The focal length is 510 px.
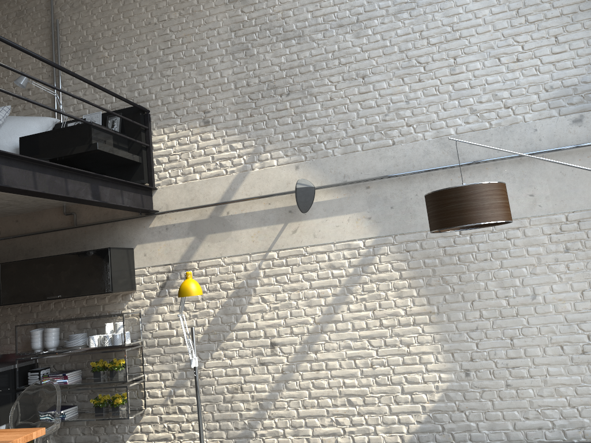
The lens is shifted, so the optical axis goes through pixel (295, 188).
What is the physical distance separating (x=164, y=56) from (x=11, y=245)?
8.73 feet

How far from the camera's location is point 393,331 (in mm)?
4338

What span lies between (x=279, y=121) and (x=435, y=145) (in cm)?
147

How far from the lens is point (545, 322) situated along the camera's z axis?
4.02 m

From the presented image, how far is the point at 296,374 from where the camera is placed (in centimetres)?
452

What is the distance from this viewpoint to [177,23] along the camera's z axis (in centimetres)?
537

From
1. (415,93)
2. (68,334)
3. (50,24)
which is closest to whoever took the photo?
(415,93)

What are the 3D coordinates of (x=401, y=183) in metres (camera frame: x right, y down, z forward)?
(0.93, -0.05, 4.48)

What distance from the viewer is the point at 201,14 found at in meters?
5.30

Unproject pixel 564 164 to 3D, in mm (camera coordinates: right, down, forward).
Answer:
(1922, -169, 3646)

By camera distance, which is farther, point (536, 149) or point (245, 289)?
point (245, 289)

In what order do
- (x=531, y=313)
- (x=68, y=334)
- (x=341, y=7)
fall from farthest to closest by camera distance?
(x=68, y=334) > (x=341, y=7) > (x=531, y=313)

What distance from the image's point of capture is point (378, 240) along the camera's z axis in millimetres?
4478

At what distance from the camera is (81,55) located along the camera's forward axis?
567 cm

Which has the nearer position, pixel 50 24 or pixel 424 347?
pixel 424 347

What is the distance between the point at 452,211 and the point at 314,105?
1.90m

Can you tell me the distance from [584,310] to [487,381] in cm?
93

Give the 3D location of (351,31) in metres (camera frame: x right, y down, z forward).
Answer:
(0.52, -1.48, 4.81)

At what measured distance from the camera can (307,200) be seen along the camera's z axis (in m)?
4.46

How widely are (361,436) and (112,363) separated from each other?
7.81 ft

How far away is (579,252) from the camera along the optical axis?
13.2 feet

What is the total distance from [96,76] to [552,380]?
5.23m
